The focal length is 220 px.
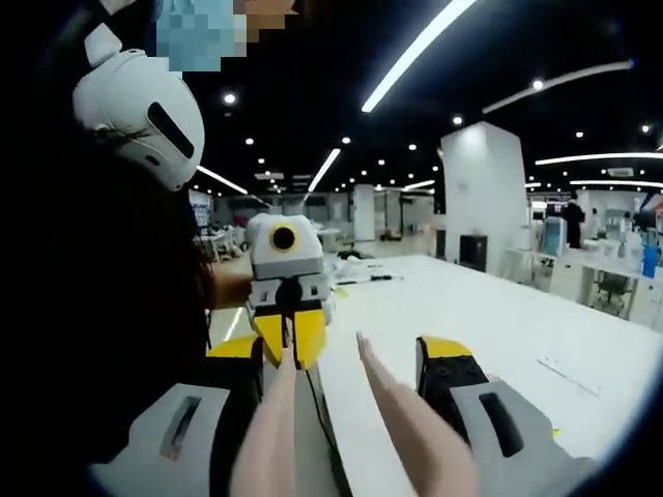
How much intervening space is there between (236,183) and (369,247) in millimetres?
3955

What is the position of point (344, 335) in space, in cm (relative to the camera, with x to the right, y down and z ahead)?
(2.5, 30.4, 68.2)

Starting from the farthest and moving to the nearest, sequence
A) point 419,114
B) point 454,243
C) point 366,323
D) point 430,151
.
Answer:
point 430,151
point 454,243
point 419,114
point 366,323

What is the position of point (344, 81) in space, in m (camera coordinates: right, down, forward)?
(0.094, -1.993, 2.147)

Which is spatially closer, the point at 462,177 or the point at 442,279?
the point at 442,279

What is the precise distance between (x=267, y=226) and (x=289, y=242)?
1.13 inches

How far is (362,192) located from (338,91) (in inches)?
121.37

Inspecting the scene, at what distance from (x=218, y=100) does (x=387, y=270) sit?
3104mm

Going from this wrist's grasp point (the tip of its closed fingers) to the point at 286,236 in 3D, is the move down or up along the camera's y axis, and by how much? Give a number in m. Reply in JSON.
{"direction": "up", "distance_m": 0.063}

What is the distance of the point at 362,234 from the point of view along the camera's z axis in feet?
17.709

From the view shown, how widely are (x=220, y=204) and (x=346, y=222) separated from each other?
3.519 m

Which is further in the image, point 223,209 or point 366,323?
point 223,209

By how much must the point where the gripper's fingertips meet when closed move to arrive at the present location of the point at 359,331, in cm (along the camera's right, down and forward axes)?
(6.8, 24.4, 57.8)

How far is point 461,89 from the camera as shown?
189.5 centimetres

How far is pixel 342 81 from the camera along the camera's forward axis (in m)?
2.147

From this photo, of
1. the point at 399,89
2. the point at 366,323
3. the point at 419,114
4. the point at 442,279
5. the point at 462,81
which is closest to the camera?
the point at 366,323

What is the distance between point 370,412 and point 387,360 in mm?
196

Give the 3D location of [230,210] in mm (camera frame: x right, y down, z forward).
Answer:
(-2895, -912, 5451)

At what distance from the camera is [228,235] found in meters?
5.810

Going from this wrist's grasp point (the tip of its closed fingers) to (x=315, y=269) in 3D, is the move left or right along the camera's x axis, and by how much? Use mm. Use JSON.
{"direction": "left", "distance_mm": 33}

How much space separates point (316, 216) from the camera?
18.355 feet

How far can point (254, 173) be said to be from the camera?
5135mm

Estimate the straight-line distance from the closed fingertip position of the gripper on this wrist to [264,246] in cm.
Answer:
13.2

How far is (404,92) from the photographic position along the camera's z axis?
2258 millimetres

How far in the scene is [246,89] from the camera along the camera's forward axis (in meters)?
2.170

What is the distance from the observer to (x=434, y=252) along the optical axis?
3.840 meters
